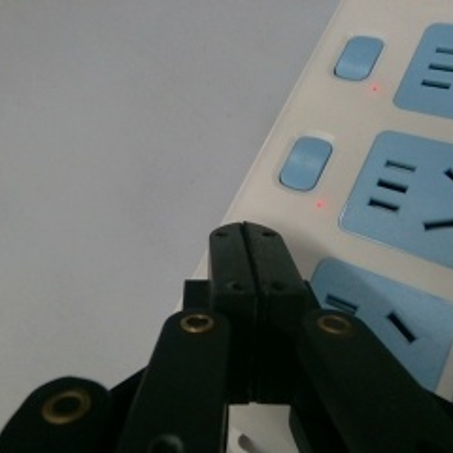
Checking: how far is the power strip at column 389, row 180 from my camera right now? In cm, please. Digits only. 11
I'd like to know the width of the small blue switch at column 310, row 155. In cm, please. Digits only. 1
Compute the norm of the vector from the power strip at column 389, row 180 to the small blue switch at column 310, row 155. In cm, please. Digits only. 2
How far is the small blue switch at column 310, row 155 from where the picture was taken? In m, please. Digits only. 0.12
